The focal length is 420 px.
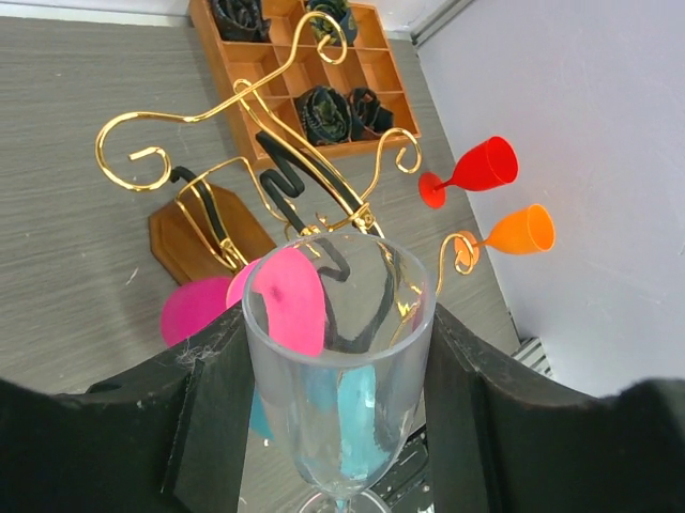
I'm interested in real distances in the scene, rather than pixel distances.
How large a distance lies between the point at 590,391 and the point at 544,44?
0.701 metres

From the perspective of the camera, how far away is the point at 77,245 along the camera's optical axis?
1.542 ft

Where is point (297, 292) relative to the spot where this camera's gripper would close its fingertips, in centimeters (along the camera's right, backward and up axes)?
(-1.5, -0.4, 0.5)

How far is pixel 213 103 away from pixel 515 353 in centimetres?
75.1

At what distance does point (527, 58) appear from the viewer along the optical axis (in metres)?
0.784

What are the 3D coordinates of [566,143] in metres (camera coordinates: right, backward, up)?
(0.417, -0.775, 0.214)

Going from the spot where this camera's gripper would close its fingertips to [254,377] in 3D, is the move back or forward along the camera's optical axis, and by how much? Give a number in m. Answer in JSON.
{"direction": "back", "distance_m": 0.019}

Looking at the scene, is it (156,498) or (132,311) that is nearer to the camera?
(156,498)

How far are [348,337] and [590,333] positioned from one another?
33.36 inches

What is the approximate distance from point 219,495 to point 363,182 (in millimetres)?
666

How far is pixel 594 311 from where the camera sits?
0.825 meters

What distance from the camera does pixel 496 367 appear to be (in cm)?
8.6

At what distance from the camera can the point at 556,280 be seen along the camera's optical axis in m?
0.867

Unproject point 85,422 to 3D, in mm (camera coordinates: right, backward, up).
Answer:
(-30, -48, -19)

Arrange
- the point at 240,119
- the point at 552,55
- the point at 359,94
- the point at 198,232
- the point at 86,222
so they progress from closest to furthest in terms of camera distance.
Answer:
the point at 86,222 → the point at 198,232 → the point at 240,119 → the point at 359,94 → the point at 552,55

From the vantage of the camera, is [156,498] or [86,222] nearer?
[156,498]

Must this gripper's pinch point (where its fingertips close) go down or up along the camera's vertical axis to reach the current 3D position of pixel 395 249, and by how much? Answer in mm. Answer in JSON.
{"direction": "up", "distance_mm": 20}

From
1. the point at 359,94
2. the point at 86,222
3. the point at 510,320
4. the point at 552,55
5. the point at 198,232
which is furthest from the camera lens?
the point at 510,320

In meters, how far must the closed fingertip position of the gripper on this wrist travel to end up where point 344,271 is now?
0.014

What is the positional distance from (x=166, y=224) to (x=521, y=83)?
69.9cm

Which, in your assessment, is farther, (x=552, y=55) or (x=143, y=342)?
(x=552, y=55)

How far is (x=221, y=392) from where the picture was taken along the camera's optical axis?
96 mm

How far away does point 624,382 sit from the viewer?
819mm

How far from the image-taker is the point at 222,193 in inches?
22.65

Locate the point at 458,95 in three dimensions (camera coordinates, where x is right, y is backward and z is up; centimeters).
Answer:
(25.3, -91.4, 35.7)

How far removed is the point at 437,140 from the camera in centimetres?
87.9

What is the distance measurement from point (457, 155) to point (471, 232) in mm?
200
